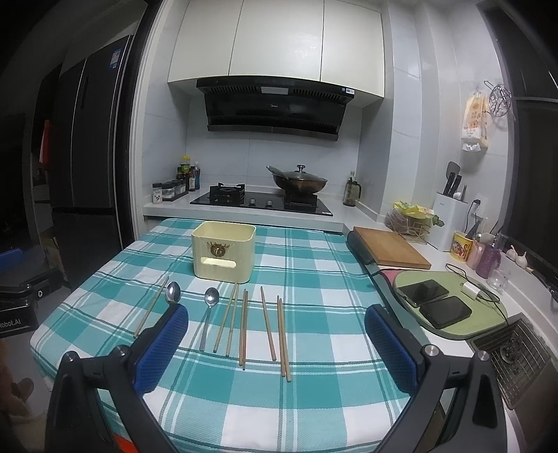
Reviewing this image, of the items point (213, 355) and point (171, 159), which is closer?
point (213, 355)

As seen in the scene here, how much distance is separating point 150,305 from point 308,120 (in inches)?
50.88

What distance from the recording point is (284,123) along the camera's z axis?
1.232 meters

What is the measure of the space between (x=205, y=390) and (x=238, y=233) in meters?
0.451

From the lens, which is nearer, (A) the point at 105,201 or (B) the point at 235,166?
(A) the point at 105,201

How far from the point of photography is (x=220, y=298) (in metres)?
0.494

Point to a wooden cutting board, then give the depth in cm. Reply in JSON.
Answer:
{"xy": [391, 251], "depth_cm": 65.1}

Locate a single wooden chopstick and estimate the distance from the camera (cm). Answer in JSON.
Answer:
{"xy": [151, 307], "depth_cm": 41.9}

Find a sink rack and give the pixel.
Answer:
[516, 352]

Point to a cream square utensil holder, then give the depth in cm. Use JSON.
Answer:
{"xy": [223, 256], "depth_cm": 53.0}

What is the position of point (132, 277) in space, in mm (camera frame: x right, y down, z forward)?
(-410, 104, 509)

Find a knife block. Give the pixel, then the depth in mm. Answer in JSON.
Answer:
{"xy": [452, 209], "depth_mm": 686}

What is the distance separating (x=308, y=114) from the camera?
1159mm

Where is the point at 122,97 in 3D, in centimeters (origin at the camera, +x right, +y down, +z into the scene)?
(-75.3, -71.1, 67.0)

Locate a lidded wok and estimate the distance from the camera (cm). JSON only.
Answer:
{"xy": [300, 181], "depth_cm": 109.8}

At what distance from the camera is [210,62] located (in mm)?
847

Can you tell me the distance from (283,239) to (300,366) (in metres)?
0.587

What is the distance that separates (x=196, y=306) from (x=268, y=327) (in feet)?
0.573

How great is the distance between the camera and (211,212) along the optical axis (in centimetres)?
97.4

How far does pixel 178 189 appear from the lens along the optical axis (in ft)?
3.845

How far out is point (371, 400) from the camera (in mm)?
255

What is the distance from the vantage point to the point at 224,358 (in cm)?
33.4

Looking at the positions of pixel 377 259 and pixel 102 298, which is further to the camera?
pixel 377 259
